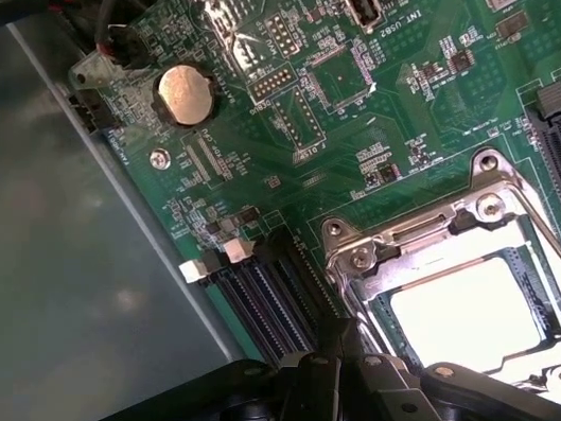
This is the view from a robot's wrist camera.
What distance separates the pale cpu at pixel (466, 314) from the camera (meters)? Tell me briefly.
Roughly 0.141 meters.
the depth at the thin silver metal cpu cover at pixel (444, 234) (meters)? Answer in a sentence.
It's 0.134 meters away.
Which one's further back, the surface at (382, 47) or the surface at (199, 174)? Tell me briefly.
The surface at (199, 174), by depth.
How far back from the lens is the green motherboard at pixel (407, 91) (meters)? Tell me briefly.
0.129 meters or so.
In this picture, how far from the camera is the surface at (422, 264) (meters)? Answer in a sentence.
The depth is 0.139 meters.
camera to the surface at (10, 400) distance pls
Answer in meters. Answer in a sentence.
Its depth is about 0.104 meters.
